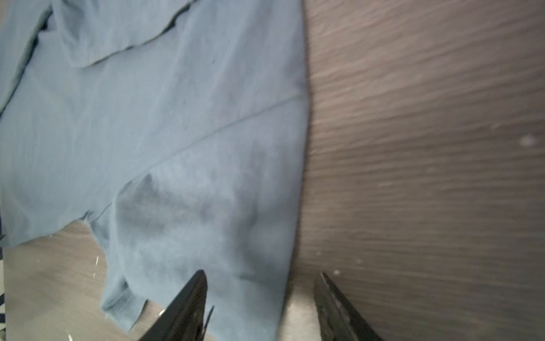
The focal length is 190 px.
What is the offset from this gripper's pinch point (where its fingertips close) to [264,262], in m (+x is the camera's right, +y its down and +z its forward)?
(0.003, -0.002, 0.014)

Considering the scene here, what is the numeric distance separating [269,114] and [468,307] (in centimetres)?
11.0

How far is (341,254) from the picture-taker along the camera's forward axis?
0.09 m

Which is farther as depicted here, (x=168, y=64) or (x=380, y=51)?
(x=168, y=64)

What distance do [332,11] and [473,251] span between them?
110 millimetres

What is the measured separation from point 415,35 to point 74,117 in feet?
1.02

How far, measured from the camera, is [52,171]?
25.5 centimetres

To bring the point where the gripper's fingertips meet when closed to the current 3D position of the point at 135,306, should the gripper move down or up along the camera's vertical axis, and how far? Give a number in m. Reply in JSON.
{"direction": "down", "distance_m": 0.056}

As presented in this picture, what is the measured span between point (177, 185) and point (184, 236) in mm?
34

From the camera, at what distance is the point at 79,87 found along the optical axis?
0.697ft

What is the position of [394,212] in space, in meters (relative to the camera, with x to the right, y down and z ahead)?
(0.056, 0.016, 0.081)

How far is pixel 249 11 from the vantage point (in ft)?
0.36

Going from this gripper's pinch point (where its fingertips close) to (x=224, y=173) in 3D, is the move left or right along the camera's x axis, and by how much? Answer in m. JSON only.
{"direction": "left", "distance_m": 0.022}

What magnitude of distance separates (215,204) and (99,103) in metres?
0.17

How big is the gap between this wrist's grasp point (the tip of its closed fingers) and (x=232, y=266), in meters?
0.03

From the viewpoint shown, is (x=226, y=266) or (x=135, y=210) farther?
(x=135, y=210)

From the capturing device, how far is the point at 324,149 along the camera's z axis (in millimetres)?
94

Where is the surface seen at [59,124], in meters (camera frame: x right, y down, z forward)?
(-0.254, -0.056, 0.240)

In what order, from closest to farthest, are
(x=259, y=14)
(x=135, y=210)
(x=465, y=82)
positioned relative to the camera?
1. (x=465, y=82)
2. (x=259, y=14)
3. (x=135, y=210)

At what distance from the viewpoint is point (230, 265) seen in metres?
0.12

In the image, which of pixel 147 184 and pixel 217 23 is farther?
pixel 147 184

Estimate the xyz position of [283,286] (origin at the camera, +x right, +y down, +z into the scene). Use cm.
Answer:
(1.2, 5.8, 10.4)

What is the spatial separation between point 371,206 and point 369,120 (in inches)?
1.40

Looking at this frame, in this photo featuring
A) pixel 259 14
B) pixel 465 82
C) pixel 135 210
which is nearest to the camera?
pixel 465 82

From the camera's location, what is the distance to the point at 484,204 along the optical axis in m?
0.07

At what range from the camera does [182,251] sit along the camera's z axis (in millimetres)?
126

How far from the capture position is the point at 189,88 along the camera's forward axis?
0.13m
